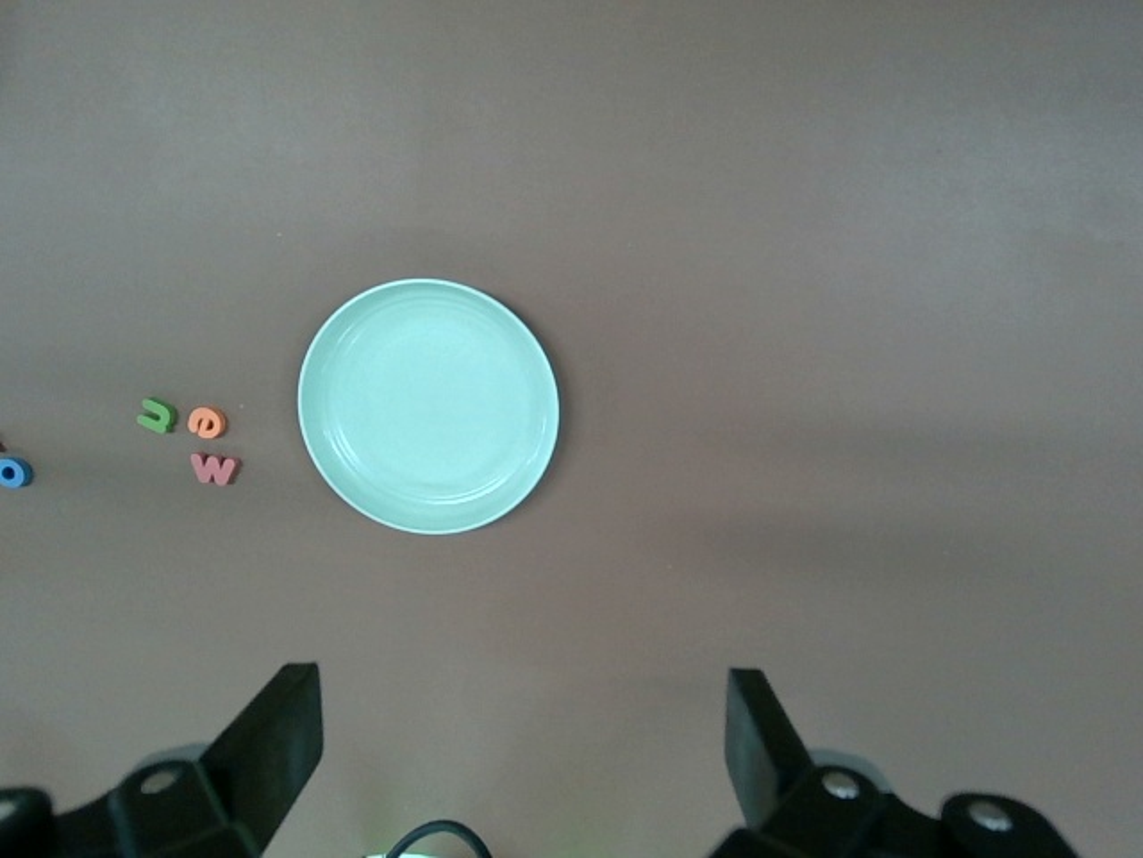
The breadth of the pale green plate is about 20.0cm.
